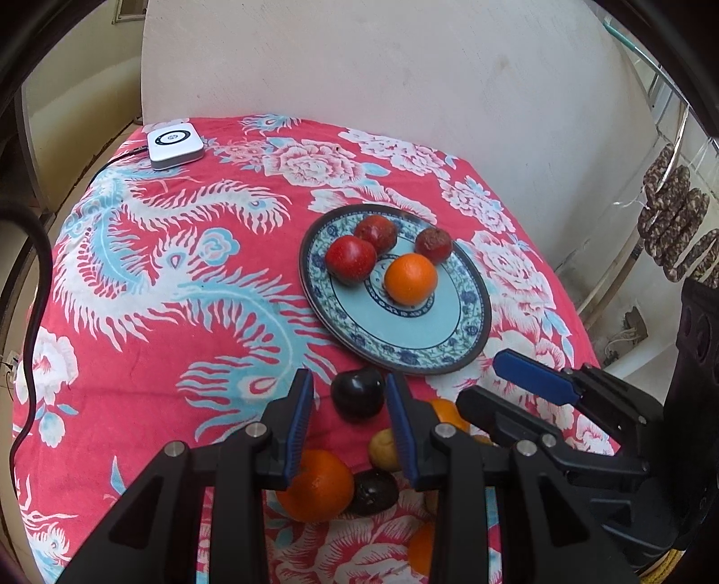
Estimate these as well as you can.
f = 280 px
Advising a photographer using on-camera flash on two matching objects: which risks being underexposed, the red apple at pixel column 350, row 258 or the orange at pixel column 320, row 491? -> the red apple
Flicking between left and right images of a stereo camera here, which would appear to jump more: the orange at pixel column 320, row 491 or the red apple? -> the orange
